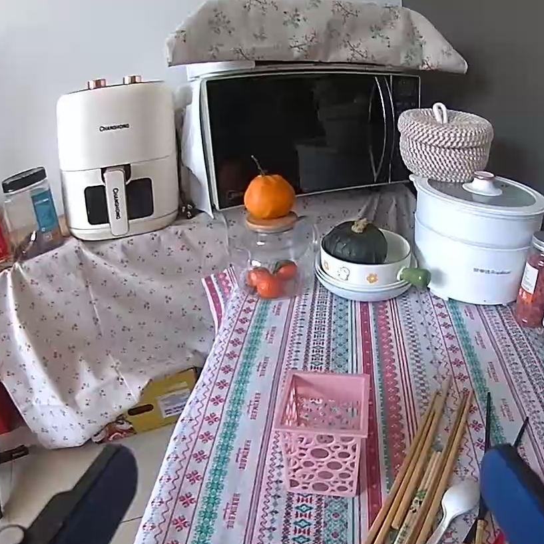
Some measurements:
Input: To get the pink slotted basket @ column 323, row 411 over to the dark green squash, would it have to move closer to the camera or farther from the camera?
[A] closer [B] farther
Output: B
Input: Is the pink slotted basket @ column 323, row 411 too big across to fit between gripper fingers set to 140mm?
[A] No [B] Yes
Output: A
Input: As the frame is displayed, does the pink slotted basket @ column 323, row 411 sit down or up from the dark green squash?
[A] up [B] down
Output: B
